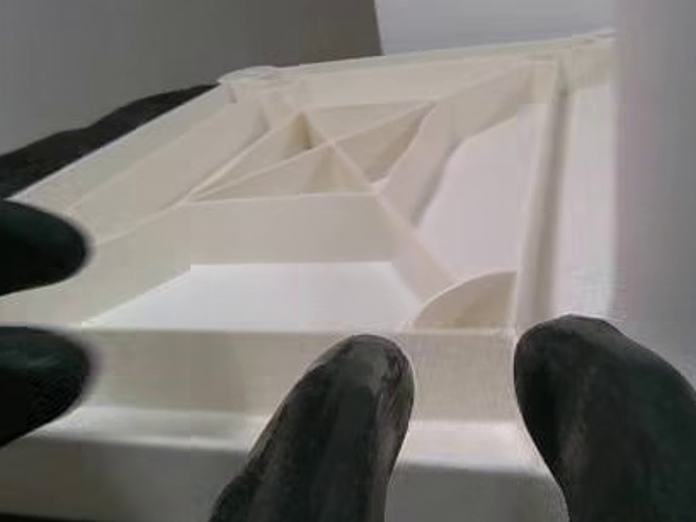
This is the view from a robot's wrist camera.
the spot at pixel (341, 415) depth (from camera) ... 72 millimeters
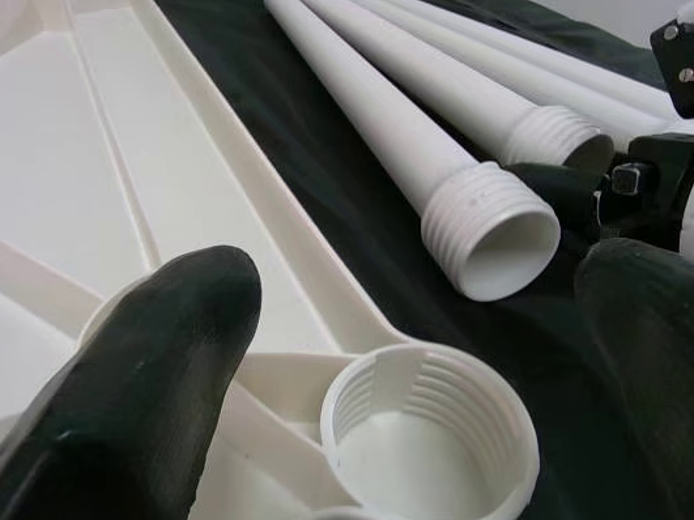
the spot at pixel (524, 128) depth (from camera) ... 260 millimeters
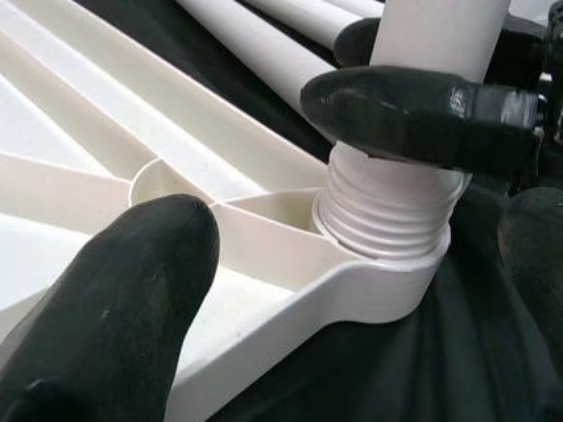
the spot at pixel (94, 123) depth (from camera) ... 251 millimeters
